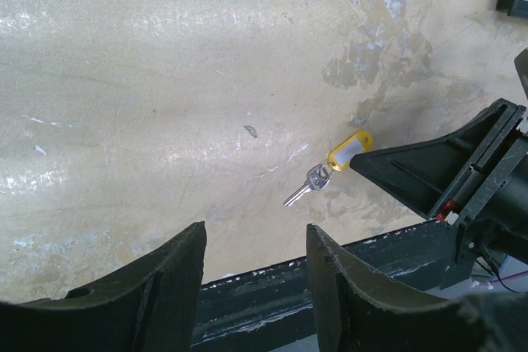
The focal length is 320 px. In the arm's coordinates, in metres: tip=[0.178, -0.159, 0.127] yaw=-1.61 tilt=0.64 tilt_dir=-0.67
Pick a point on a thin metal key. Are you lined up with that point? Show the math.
Thin metal key: at (318, 175)
Where the gripper would land if it went straight down: (200, 162)
Gap right in the picture ≈ 0.113 m
Gap up in the picture ≈ -0.027 m
Picture right, in the arm's axes = (cos(yaw), sin(yaw)) = (cos(-1.61), sin(-1.61)) = (-0.039, -0.999)
Picture up, in the arm's axes = (-sin(yaw), cos(yaw)) = (0.999, -0.039)
Move = gap right * picture right + gap up * picture up = 0.113 * (-0.039, -0.999) + (-0.027) * (0.999, -0.039) = (-0.031, -0.112) m
Goal = tip + move = (0.178, -0.159) + (-0.031, -0.112) = (0.147, -0.271) m
Distance to move = sqrt((-0.031)^2 + (-0.112)^2) = 0.116 m
Lined up (within 0.02 m)? 0.116 >= 0.02, so no
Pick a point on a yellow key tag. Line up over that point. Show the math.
Yellow key tag: at (357, 144)
Where the gripper would land if it went straight down: (200, 162)
Gap right in the picture ≈ 0.154 m
Gap up in the picture ≈ 0.001 m
Picture right, in the arm's axes = (cos(yaw), sin(yaw)) = (cos(-1.61), sin(-1.61)) = (-0.039, -0.999)
Picture up, in the arm's axes = (-sin(yaw), cos(yaw)) = (0.999, -0.039)
Move = gap right * picture right + gap up * picture up = 0.154 * (-0.039, -0.999) + 0.001 * (0.999, -0.039) = (-0.005, -0.154) m
Goal = tip + move = (0.178, -0.159) + (-0.005, -0.154) = (0.173, -0.313) m
Distance to move = sqrt((-0.005)^2 + (-0.154)^2) = 0.154 m
Already lined up (within 0.02 m)? 0.154 >= 0.02, so no
